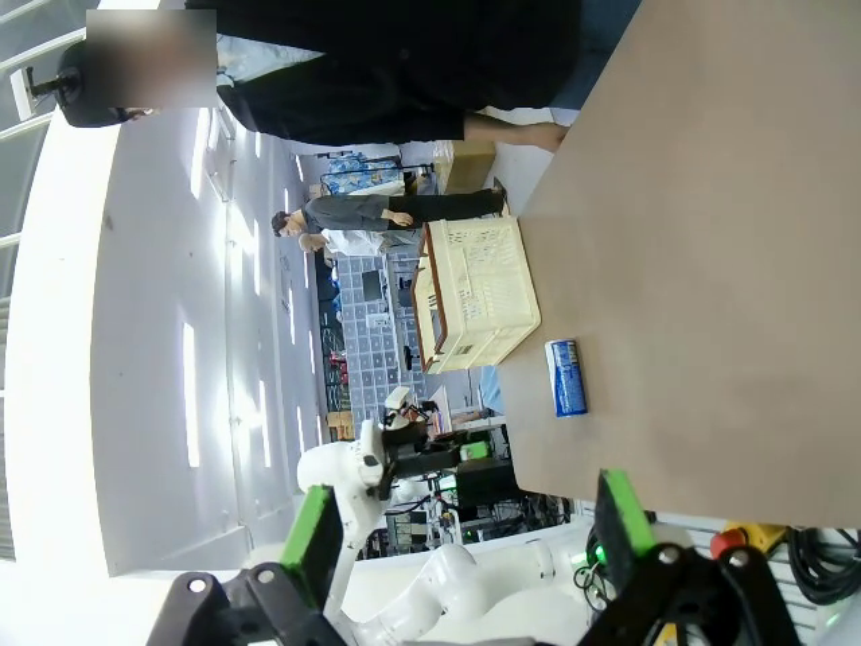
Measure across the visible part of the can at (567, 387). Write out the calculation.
Actual size ≈ 12.7 cm
Endpoints: (560, 341), (572, 415)
Size in the image = √((572 - 560)² + (415 - 341)²) = 75 px
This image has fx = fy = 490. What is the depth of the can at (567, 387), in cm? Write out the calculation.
Depth = focal length × actual size / size in the image = 490 × 12.7 / 75 = 83.0 cm
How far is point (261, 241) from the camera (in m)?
5.313
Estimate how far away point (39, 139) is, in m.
2.211
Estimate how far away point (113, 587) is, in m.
1.608
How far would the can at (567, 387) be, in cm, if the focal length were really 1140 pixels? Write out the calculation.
Depth = focal length × actual size / size in the image = 1140 × 12.7 / 75 = 193.0 cm
